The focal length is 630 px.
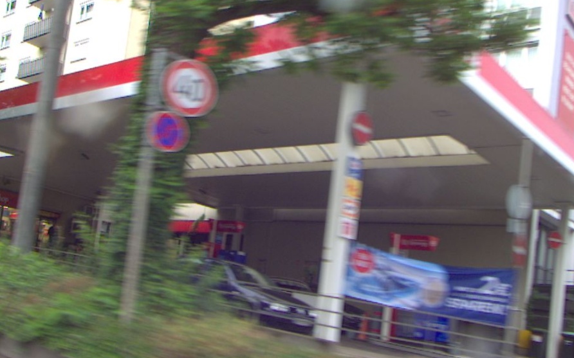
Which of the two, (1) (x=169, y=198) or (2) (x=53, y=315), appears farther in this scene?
(1) (x=169, y=198)

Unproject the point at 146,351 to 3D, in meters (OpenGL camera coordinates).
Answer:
(-1.39, -1.63, -6.08)

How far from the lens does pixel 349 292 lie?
38.6 ft

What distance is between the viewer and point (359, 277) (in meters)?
11.7

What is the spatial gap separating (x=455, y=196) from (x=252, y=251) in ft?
40.0

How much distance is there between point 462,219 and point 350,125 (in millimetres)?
15345

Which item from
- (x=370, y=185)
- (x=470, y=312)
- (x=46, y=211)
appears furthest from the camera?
(x=46, y=211)

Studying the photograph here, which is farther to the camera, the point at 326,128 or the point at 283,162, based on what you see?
the point at 283,162

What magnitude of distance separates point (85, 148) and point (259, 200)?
9476mm

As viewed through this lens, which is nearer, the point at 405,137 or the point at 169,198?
the point at 169,198

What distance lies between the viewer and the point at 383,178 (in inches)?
903

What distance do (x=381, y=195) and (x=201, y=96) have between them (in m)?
19.2

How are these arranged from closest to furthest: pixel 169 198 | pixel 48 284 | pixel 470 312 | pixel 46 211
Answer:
pixel 169 198 → pixel 48 284 → pixel 470 312 → pixel 46 211

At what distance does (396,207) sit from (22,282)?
2066cm

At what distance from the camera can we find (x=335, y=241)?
11.8 m

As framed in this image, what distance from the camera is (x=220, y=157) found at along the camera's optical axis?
86.7 ft

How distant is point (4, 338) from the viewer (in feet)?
24.2

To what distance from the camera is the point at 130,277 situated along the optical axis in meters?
6.59

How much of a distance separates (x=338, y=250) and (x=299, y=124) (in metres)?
6.35

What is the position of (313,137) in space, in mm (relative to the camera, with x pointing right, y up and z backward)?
(766, 1143, -18806)

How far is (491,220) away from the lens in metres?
25.1

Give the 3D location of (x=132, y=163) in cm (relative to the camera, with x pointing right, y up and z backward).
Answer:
(-192, 18, -789)

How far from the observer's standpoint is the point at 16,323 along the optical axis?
7.38 meters
